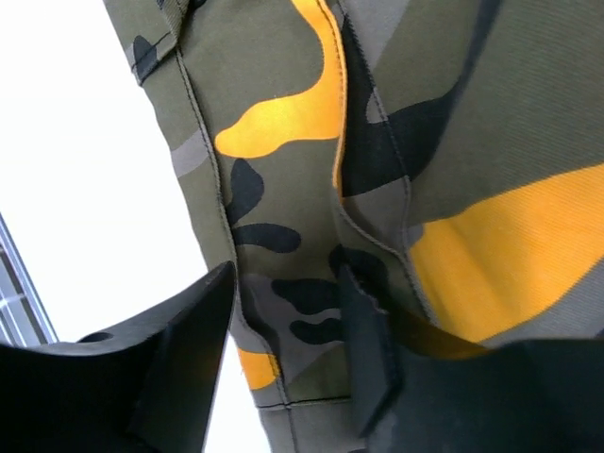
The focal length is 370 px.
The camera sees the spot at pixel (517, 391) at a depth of 3.5 cm.
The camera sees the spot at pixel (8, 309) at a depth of 27.8 cm.
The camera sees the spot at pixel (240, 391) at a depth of 18.5 cm.
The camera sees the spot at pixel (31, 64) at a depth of 22.1 cm.
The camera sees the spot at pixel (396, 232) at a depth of 12.3 cm.
